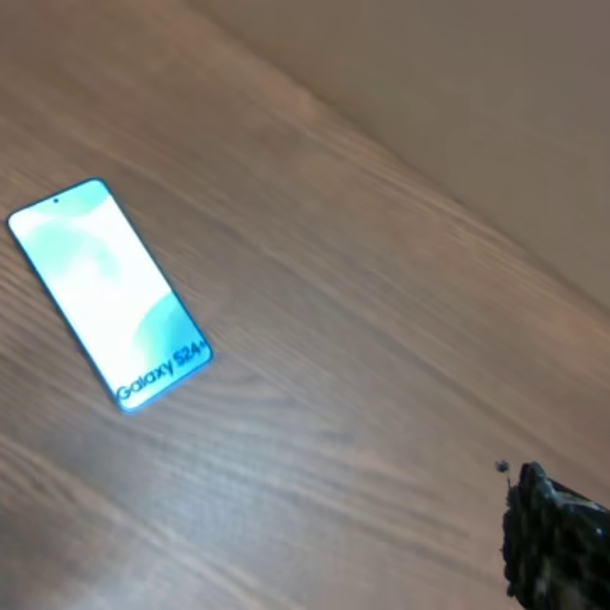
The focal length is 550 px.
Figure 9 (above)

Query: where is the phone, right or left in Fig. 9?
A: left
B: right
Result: A
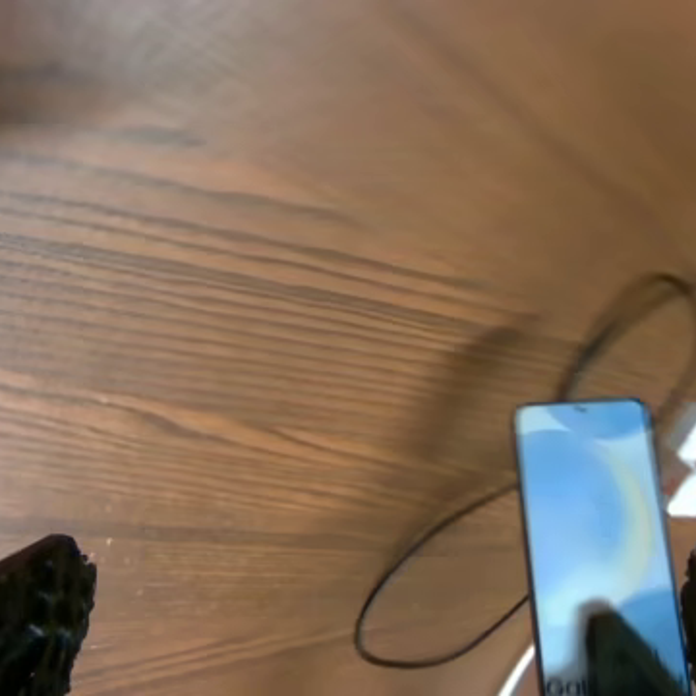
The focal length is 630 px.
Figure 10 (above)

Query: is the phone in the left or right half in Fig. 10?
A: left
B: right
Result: B
